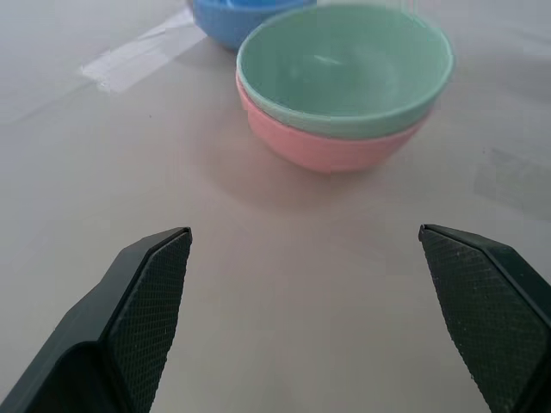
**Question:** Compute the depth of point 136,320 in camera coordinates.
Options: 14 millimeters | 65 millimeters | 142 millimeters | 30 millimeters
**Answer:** 65 millimeters

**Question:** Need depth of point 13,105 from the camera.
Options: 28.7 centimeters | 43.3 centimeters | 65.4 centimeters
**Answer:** 28.7 centimeters

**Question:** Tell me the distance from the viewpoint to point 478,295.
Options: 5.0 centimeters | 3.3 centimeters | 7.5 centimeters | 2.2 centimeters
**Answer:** 7.5 centimeters

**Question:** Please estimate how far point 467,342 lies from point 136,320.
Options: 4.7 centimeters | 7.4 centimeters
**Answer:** 7.4 centimeters

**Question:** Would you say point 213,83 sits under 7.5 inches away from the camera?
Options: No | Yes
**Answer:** No

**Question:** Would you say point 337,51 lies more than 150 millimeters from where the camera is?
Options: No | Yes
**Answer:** Yes

